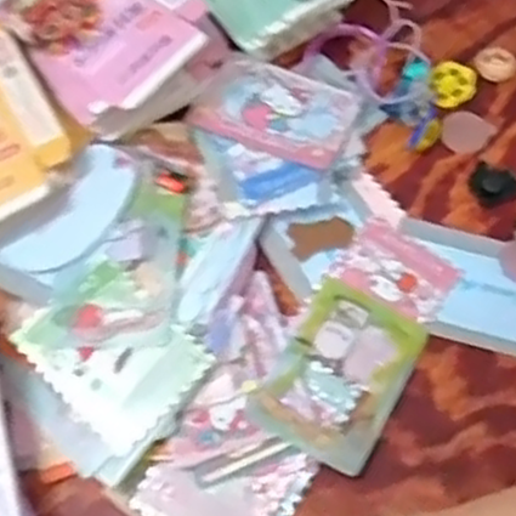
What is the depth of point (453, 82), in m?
0.55
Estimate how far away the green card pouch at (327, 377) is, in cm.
46.0
